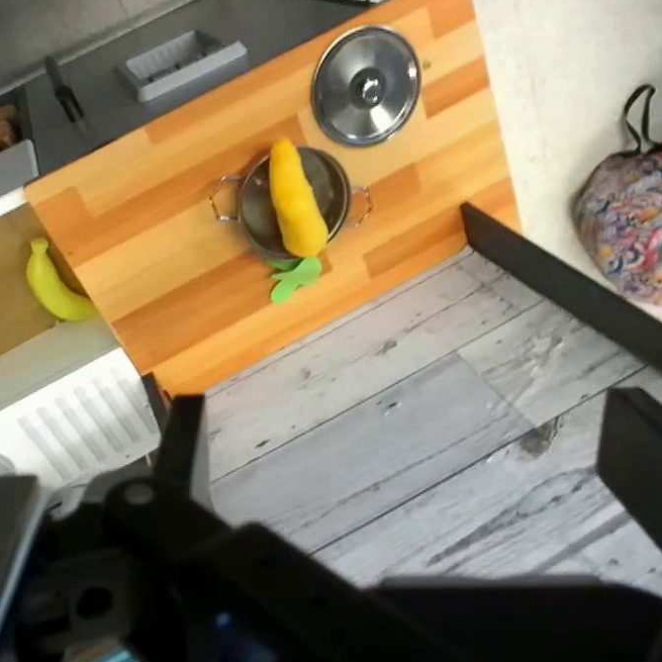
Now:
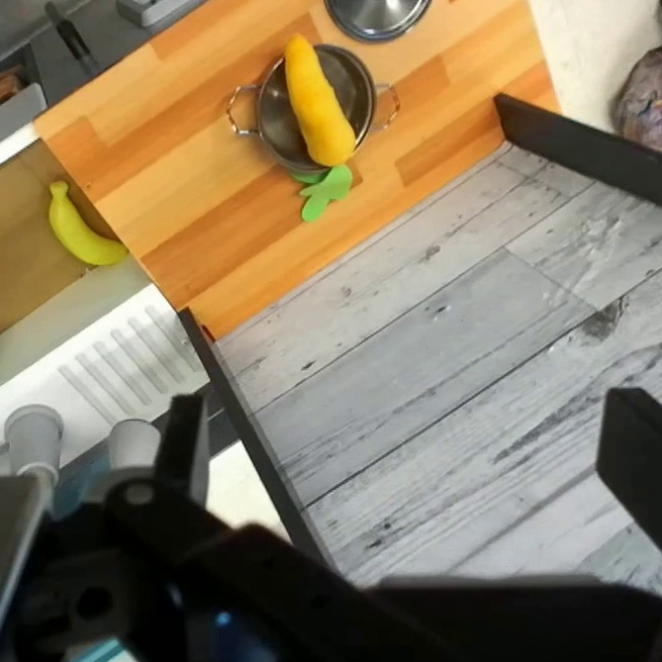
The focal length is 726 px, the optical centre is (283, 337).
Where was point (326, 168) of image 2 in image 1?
[298, 258]
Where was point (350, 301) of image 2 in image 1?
[308, 384]
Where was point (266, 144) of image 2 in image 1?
[244, 230]
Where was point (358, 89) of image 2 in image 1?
[335, 191]
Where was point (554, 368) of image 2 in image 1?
[490, 479]
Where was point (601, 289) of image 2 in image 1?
[539, 406]
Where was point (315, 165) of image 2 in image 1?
[288, 254]
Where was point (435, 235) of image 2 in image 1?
[394, 329]
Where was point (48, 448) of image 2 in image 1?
out of view
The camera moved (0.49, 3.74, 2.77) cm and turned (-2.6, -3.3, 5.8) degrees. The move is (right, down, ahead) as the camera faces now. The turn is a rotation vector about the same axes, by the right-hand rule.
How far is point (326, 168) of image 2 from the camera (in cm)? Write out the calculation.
In image 1: (298, 258)
Lens distortion: small
Corrected for the turn = (298, 258) rotated by (2.6, 3.3, -5.8) degrees = (330, 221)
Shift in y = 221 - 168 = 53 px
Pixels from centre = 221 - 337 = -116 px
Depth = (focal length * move down - pixels from centre * move ahead) / shift = (726 * 3.74 - (-116) * 2.77) / 53 = (2715.24 - (-321.32)) / 53 = 3036.56 / 53 = 57.3 cm
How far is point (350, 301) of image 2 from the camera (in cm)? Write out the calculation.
In image 1: (308, 384)
Lens distortion: small
Corrected for the turn = (308, 384) rotated by (2.6, 3.3, -5.8) degrees = (353, 346)
Shift in y = 346 - 301 = 45 px
Pixels from centre = 346 - 337 = 9 px
Depth = (focal length * move down - pixels from centre * move ahead) / shift = (726 * 3.74 - 9 * 2.77) / 45 = (2715.24 - 24.93) / 45 = 2690.31 / 45 = 59.8 cm
